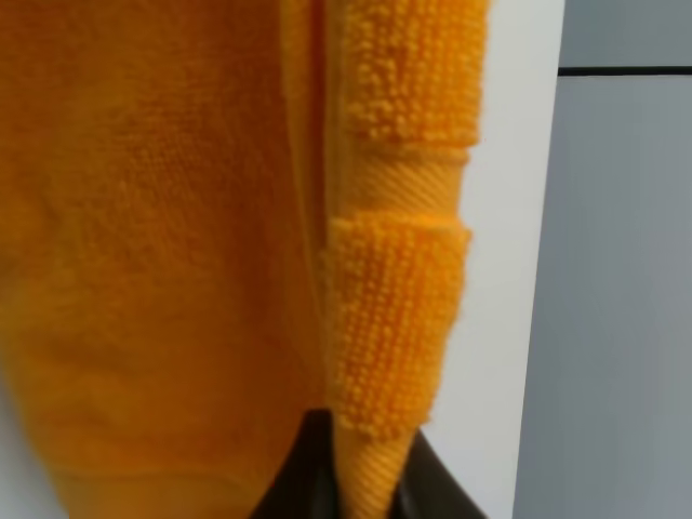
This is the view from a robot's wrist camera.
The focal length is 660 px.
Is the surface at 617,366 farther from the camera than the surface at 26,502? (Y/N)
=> Y
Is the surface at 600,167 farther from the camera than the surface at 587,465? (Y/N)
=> N
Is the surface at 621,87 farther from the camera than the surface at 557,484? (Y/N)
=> N
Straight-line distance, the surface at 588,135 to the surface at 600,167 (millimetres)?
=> Roughly 18 mm
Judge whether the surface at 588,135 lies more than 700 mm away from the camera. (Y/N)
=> N
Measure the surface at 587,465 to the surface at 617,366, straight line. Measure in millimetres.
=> Roughly 77 mm
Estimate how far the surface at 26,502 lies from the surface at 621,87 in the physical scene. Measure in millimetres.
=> Roughly 311 mm
